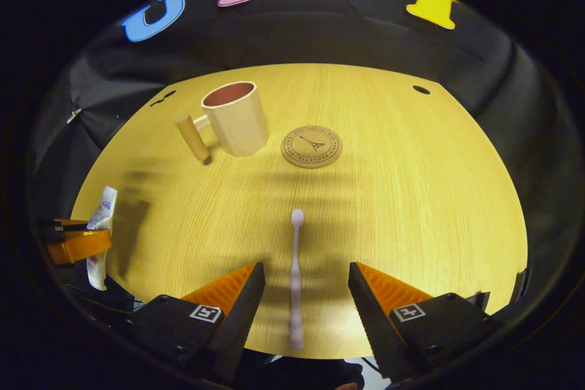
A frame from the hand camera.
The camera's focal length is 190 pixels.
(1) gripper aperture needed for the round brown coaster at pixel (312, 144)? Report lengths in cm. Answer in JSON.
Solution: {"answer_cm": 9.1}
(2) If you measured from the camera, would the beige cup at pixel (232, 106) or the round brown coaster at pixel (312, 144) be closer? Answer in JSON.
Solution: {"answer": "beige cup"}
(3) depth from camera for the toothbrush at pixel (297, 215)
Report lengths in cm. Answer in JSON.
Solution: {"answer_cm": 21.1}
